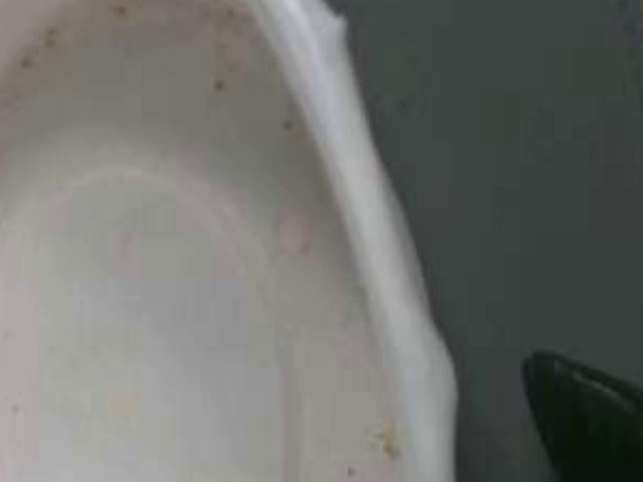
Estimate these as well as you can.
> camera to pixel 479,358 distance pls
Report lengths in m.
Depth: 0.200 meters.
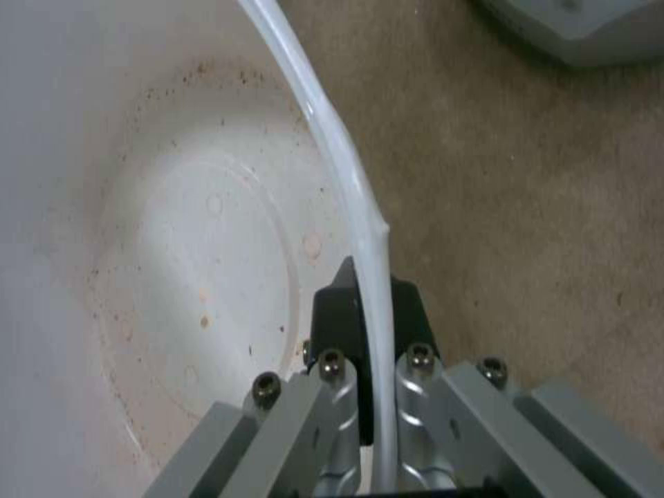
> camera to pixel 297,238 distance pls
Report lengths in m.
Depth: 0.192 meters.
